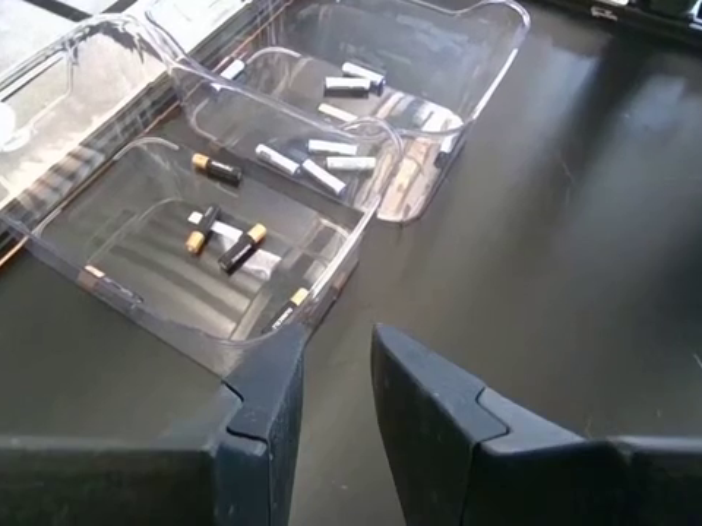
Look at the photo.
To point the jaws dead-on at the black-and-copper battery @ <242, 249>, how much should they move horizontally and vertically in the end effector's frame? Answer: The alignment correction needed for the black-and-copper battery @ <242, 249> in the gripper's own frame is 0.050 metres left and 0.053 metres down.
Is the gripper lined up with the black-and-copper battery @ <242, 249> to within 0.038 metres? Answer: No.
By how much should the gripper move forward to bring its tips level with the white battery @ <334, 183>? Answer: Only counting the approach direction, the white battery @ <334, 183> is forward of the fingertip plane by 0.287 metres.
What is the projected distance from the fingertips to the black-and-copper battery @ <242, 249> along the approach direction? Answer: Measured along the approach axis, the fingertips are short of the black-and-copper battery @ <242, 249> by 0.242 metres.
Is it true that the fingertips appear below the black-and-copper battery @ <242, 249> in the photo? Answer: Yes.
